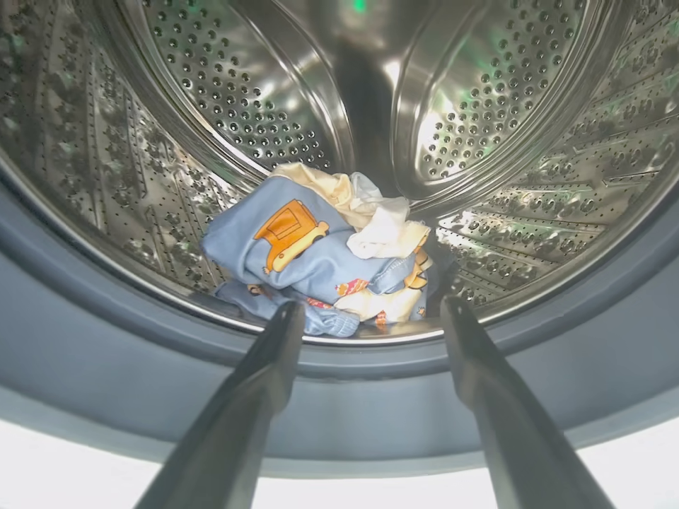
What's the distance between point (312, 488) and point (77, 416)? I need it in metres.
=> 0.109 m
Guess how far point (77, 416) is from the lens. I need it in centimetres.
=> 15.5 cm
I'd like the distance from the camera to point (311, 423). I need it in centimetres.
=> 19.6 cm
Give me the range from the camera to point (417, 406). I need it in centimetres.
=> 19.7 cm
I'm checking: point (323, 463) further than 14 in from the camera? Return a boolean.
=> false
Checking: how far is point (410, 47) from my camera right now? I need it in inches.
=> 12.3 in
